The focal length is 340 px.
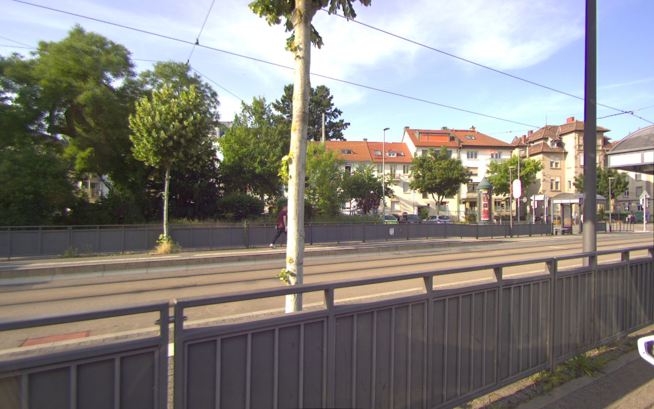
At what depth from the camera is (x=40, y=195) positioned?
16158 mm

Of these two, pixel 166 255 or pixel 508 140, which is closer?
pixel 166 255

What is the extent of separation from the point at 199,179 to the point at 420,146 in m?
41.6

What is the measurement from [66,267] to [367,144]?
55481 mm

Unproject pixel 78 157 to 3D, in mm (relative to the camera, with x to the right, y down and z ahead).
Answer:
(-15954, -3040, 21311)

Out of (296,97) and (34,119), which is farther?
(34,119)

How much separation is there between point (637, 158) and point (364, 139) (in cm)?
5645

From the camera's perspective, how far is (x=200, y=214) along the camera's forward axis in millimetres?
25026

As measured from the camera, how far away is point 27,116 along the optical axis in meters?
18.0

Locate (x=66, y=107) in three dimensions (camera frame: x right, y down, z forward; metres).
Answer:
(-14.67, -5.32, 18.73)

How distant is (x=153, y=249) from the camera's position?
11476 mm

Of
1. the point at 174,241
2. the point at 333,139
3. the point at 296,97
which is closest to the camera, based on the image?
the point at 296,97

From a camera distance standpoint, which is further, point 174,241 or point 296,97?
point 174,241

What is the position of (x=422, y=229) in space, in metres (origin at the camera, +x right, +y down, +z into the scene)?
(5.13, 1.18, 18.49)

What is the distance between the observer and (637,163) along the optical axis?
26.7 feet

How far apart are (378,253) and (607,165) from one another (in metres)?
7.39

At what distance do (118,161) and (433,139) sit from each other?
2004 inches

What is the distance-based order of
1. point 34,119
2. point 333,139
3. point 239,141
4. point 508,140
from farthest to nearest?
point 508,140 → point 333,139 → point 239,141 → point 34,119

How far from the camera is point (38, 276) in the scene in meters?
7.97

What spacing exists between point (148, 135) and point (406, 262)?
902 cm

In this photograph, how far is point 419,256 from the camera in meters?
12.0

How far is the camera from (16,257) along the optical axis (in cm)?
991

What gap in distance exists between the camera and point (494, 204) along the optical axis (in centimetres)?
5815
